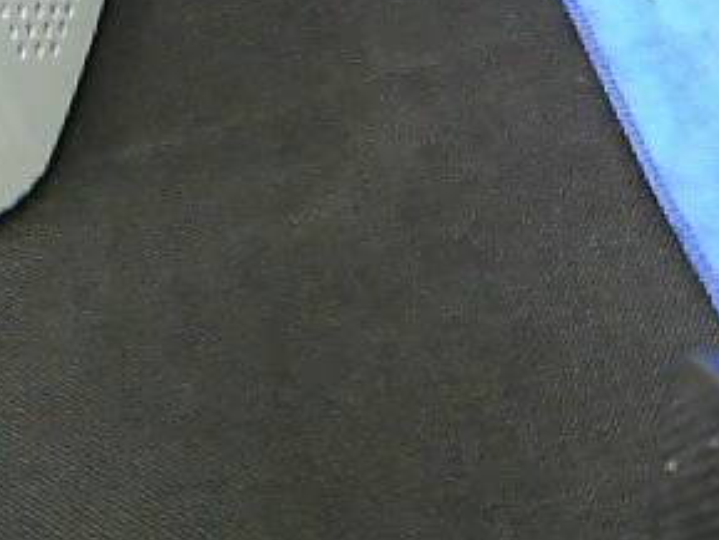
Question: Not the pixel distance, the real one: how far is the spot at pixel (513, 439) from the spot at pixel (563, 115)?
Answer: 129 mm.

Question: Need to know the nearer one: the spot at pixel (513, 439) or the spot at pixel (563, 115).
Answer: The spot at pixel (513, 439).

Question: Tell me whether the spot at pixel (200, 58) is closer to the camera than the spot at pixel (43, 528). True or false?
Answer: False.

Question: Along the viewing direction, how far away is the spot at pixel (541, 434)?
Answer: 387 mm.

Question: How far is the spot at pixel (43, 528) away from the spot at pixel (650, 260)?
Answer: 213 mm.

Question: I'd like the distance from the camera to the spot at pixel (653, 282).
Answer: 411 mm.

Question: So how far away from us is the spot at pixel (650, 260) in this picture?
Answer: 416 mm.

